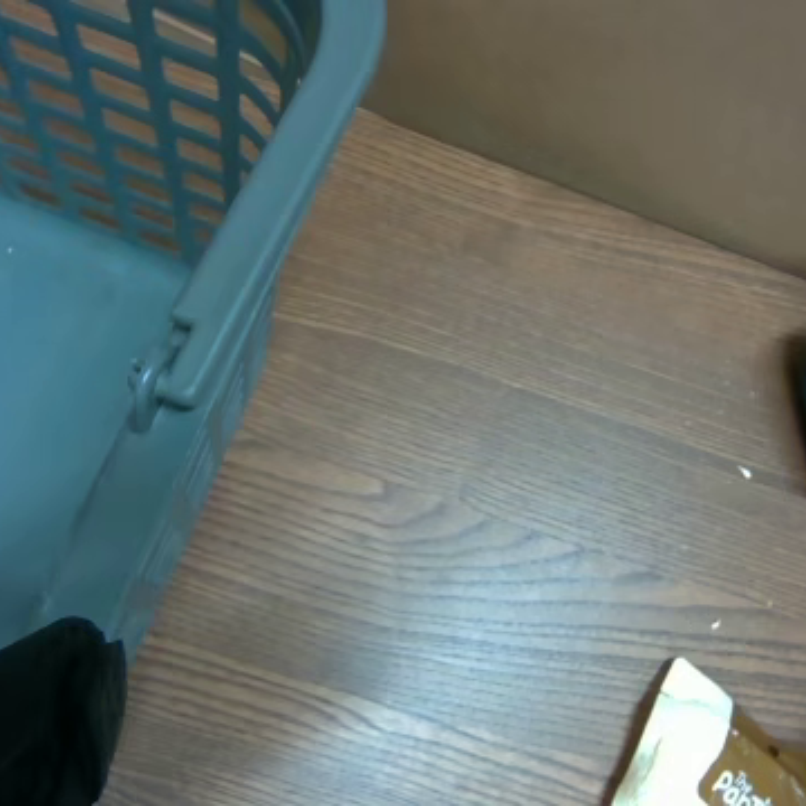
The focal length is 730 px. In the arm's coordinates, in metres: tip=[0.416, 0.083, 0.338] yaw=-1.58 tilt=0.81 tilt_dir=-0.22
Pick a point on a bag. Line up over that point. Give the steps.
Bag: pixel (715, 751)
Where the gripper would land: (330, 654)
Error right in the image ≈ 0.236 m
Error up in the image ≈ -0.054 m
Image right, in the arm's axes = (cos(yaw), sin(yaw)) = (cos(-1.58), sin(-1.58)) = (-0.009, -1.000)
Image up, in the arm's axes = (-sin(yaw), cos(yaw)) = (1.000, -0.009)
Move = error right * image right + error up * image up = 0.236 * (-0.009, -1.000) + (-0.054) * (1.000, -0.009) = (-0.056, -0.236) m
Goal = tip + move = (0.416, 0.083) + (-0.056, -0.236) = (0.360, -0.153) m
Length of the move = sqrt((-0.056)^2 + (-0.236)^2) = 0.243 m
Lined up before moving (within 0.02 m)? 0.243 >= 0.02, so no
